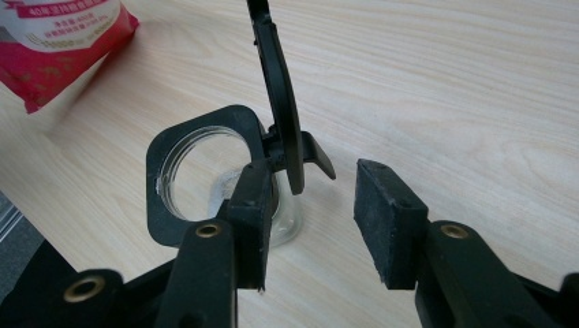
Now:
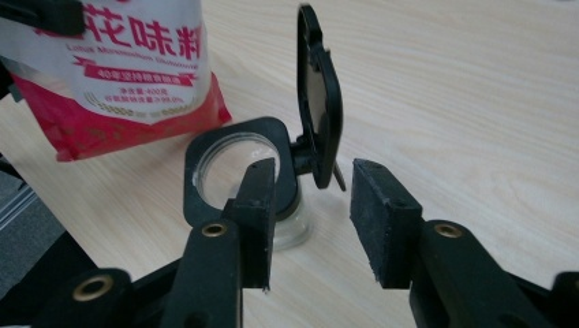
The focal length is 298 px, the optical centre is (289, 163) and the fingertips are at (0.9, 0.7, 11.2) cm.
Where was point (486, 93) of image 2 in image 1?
[493, 48]
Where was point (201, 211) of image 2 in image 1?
[166, 223]
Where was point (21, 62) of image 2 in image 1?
out of view
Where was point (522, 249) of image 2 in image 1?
[538, 229]
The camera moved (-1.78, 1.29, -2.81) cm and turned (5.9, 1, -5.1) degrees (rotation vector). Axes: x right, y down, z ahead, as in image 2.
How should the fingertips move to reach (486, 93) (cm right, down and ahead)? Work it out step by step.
In image 1: (493, 48)
Lens distortion: small
With the camera's turn undone = (493, 48) rotated by (-5.9, -1, 5.1) degrees = (487, 100)
Parallax in y = 100 - 93 = 7 px, too small to triangulate
Depth by eye ≈ 27.8 cm
Right of the camera ≈ 18.7 cm
Down from the camera ≈ -6.6 cm
Offset = (right, down, depth) - fingertips = (18.7, -6.6, 27.8) - (0.9, 0.7, 11.2) = (17.8, -7.3, 16.6) cm
If I closed now, would that point be between the fingertips? no
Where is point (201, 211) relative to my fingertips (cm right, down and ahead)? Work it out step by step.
In image 1: (166, 223)
Lens distortion: small
With the camera's turn undone = (166, 223) rotated by (-5.9, -1, 5.1) degrees = (150, 244)
Parallax in x = 150 - 201 = -51 px
Pixels from centre = 150 - 289 = -139 px
Depth = (focal length * move right - pixels from centre * move ahead) / parallax = (298 * (-1.78) - (-139) * (-2.81)) / (-51) = (-530.44 - 390.59) / (-51) = -921.03 / (-51) = 18.1 cm
Right of the camera = (x - centre x) * depth / focal length = (201 - 289) * 18.1 / 298 = -5.3 cm
Down from the camera = (y - centre y) * depth / focal length = (211 - 163) * 18.1 / 298 = 2.9 cm
Offset = (right, down, depth) - fingertips = (-5.3, 2.9, 18.1) - (0.9, 0.7, 11.2) = (-6.2, 2.2, 6.9) cm
If I closed now, would that point be between the fingertips? no
